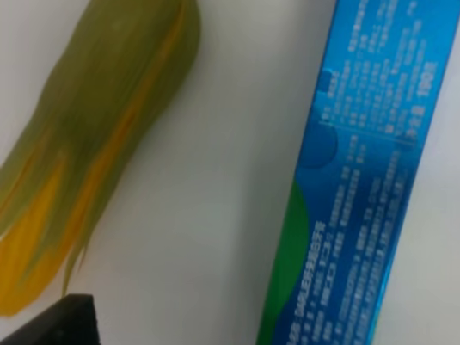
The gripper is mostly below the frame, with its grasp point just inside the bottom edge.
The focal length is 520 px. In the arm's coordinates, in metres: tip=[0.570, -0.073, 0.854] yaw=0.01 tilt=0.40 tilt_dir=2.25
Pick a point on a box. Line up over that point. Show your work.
Box: at (362, 195)
Spot straight below the gripper: (333, 280)
Offset right in the picture ≈ 0.010 m
Offset up in the picture ≈ 0.030 m
Picture right, in the arm's axes = (cos(yaw), sin(yaw)) = (cos(0.01), sin(0.01)) = (1.000, 0.010)
Picture up, in the arm's axes = (-sin(yaw), cos(yaw)) = (-0.010, 1.000)
Move = offset right × picture right + offset up × picture up = 0.010 × (1.000, 0.010) + 0.030 × (-0.010, 1.000) = (0.010, 0.030) m
Target = tip + move = (0.570, -0.073) + (0.010, 0.030) = (0.580, -0.043) m
Length of the move = √(0.010² + 0.030²) = 0.032 m
Lined up before moving (within 0.02 m)? 0.032 ≥ 0.02, so no
